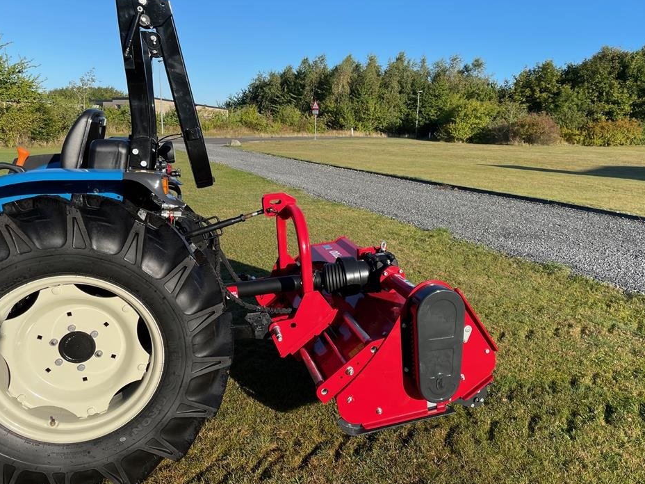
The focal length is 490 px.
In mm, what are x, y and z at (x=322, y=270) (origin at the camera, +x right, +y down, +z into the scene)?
(-1, 156, 2621)

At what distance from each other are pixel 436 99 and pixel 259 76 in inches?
965

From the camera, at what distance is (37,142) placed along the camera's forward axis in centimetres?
3105

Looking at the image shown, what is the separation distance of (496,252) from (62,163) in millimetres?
4862

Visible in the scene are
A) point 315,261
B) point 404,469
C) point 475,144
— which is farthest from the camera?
point 475,144

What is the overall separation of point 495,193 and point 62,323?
10383 millimetres

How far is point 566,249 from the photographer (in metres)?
6.23

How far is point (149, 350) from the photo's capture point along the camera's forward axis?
2138 mm

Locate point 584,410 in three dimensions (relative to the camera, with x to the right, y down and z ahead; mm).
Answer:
(1475, 950, 2700)

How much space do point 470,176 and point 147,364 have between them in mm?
14629

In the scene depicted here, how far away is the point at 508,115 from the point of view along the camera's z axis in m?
47.0

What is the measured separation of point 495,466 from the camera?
223cm

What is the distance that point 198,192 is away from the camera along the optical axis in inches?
440

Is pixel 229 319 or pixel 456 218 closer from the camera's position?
pixel 229 319

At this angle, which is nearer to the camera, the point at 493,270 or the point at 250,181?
the point at 493,270

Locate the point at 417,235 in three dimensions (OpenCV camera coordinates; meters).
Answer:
(1.37, -0.09, 7.01)

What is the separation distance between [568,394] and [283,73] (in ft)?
228

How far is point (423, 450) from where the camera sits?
234 centimetres

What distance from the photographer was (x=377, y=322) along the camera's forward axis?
111 inches

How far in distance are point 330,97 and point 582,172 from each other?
49.9m

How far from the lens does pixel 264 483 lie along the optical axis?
214 cm

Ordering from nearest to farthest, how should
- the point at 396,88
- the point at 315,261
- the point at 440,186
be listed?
the point at 315,261 → the point at 440,186 → the point at 396,88

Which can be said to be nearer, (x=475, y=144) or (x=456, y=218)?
(x=456, y=218)
